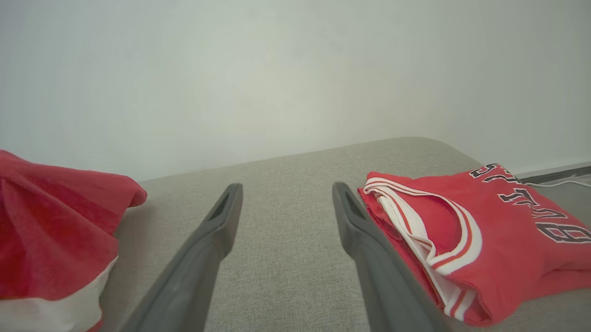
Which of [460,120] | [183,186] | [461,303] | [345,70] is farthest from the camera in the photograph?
[460,120]

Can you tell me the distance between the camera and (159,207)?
340mm

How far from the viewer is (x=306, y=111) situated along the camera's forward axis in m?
0.570

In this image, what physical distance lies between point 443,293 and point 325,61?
491 mm

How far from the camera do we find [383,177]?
0.291 m

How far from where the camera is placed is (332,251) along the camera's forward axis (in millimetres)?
231

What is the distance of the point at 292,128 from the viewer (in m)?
0.588

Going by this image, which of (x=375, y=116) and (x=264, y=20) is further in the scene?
(x=375, y=116)

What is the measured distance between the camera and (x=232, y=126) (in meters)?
0.573

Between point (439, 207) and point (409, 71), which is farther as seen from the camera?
point (409, 71)

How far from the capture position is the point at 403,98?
1.869ft

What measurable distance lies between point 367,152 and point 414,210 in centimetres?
20.7

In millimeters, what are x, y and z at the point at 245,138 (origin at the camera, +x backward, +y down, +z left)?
(-590, -71, 125)

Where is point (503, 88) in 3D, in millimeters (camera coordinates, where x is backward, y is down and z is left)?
(-572, -203, -554)

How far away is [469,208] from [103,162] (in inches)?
30.73

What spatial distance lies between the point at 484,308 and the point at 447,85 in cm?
58.3

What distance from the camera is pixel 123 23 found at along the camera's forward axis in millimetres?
457

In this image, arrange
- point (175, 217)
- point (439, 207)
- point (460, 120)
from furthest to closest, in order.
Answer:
1. point (460, 120)
2. point (175, 217)
3. point (439, 207)

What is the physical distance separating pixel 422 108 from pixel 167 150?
2.217ft

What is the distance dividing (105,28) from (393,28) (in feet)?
2.045

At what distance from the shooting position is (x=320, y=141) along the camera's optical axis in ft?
1.998

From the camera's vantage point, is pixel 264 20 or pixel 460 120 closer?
pixel 264 20

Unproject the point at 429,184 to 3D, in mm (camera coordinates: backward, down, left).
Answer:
(-281, 25, -171)
